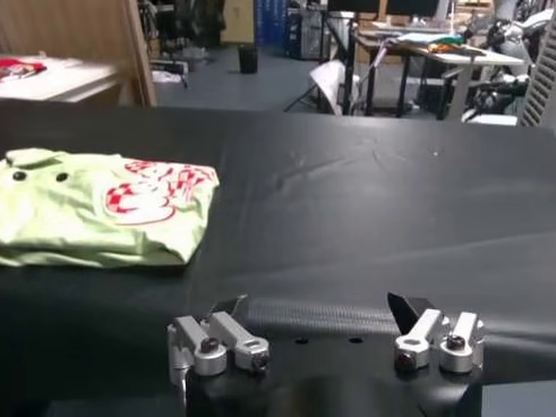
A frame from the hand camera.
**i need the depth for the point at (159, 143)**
0.65 meters

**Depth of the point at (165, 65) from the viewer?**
5.01 meters

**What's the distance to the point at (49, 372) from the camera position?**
0.30 meters

